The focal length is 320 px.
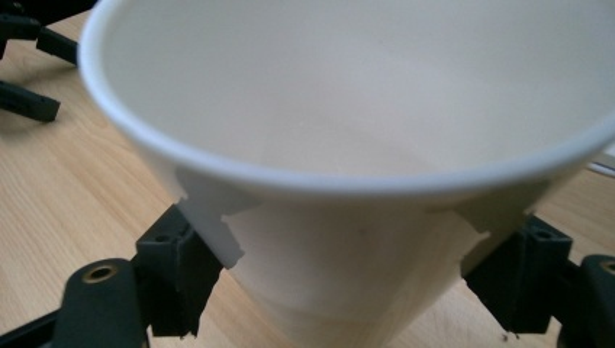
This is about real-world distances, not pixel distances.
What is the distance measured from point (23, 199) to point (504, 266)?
0.29 meters

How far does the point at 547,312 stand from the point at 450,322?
3.73 inches

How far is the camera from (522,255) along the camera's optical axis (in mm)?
69

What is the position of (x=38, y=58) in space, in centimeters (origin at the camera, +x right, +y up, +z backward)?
(-31.0, 13.3, -36.2)

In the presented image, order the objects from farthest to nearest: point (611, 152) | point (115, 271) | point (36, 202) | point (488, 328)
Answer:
point (36, 202)
point (611, 152)
point (488, 328)
point (115, 271)

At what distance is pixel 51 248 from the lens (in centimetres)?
19.4

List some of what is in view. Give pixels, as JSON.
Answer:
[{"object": "cup", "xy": [348, 109]}]

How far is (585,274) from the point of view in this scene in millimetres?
61

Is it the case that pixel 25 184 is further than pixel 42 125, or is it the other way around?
pixel 42 125

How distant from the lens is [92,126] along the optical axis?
0.27 metres

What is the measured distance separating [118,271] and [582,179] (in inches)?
10.21

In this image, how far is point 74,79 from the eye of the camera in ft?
1.08

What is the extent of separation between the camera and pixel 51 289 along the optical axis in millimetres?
177

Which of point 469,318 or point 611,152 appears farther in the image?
point 611,152

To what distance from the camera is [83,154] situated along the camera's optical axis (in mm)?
250

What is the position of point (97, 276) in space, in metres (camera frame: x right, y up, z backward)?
(-0.043, -0.021, -0.064)

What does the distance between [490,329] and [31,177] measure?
0.32 meters

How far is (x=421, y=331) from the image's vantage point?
0.15 metres
